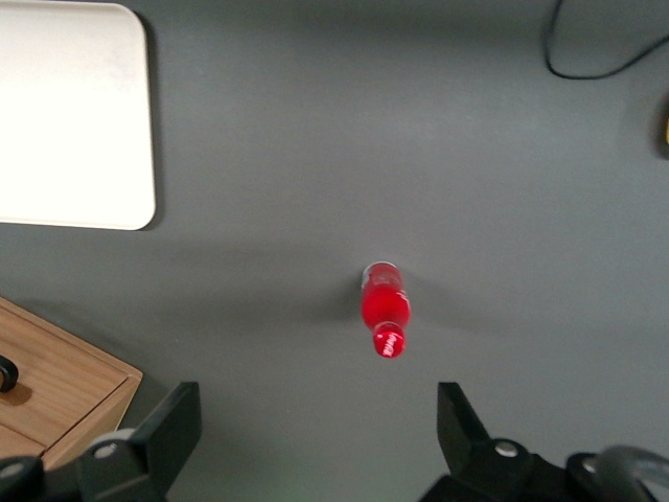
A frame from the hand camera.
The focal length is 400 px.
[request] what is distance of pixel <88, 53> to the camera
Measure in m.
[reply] 0.489 meters
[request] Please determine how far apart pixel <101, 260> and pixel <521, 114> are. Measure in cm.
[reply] 58.0 centimeters
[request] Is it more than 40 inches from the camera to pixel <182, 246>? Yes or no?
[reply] no
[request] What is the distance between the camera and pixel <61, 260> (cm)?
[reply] 55.7 centimeters
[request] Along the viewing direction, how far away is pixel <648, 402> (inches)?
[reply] 22.2 inches
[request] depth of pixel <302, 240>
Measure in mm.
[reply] 532 millimeters
